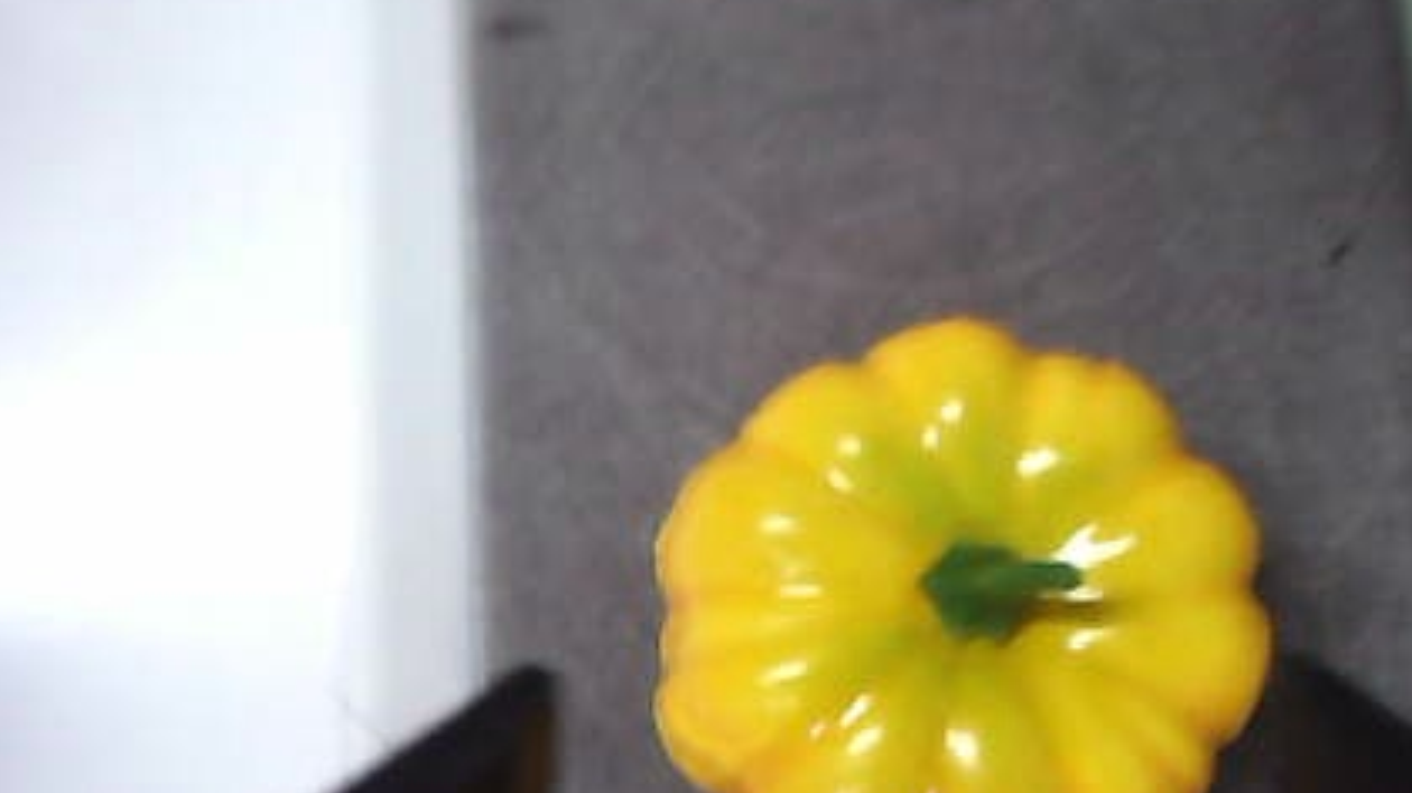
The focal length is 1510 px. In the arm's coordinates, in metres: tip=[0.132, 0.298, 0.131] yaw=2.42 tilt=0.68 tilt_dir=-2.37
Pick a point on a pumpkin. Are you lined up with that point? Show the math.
Pumpkin: pixel (963, 623)
Where the gripper would land if it went straight down: (882, 745)
Offset right in the image ≈ 0.009 m
Offset up in the image ≈ 0.014 m
Image right, in the arm's axes = (cos(yaw), sin(yaw)) = (cos(2.42), sin(2.42)) = (-0.751, 0.661)
Image up, in the arm's axes = (-sin(yaw), cos(yaw)) = (-0.661, -0.751)
Move = offset right · image right + offset up · image up = 0.009 · (-0.751, 0.661) + 0.014 · (-0.661, -0.751) = (-0.016, -0.005) m
Goal = tip + move = (0.132, 0.298) + (-0.016, -0.005) = (0.116, 0.293) m
Distance to move = √((-0.016)² + (-0.005)²) = 0.017 m
Lined up (within 0.02 m)? 0.017 < 0.02, so yes
